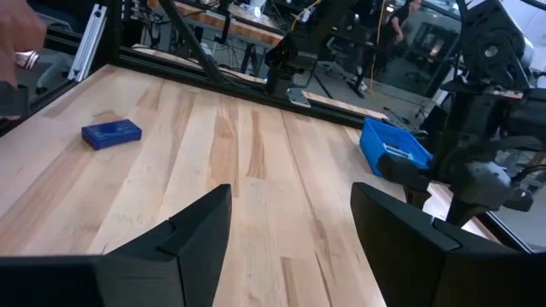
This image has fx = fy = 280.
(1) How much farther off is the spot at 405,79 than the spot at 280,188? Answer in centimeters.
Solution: ~455.3 cm
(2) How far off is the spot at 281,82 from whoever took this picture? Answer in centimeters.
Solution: ~62.9 cm
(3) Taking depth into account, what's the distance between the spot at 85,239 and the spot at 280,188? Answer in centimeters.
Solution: ~23.5 cm
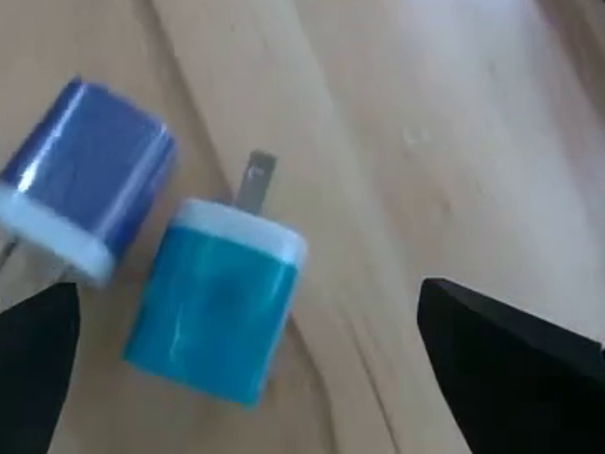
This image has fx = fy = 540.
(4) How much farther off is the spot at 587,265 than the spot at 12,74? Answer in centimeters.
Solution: ~3.1 cm
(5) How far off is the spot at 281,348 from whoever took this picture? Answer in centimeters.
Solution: ~13.3 cm
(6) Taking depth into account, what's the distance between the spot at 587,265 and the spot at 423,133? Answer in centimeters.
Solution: ~5.7 cm
